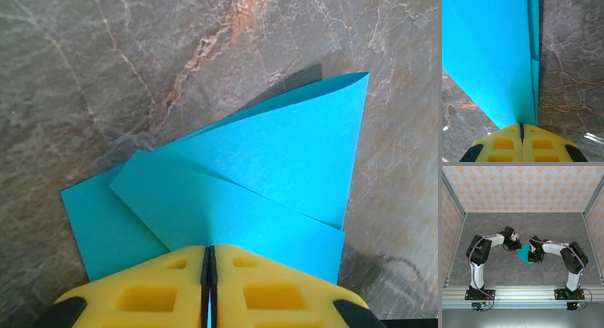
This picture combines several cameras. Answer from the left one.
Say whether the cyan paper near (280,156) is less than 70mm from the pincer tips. Yes.
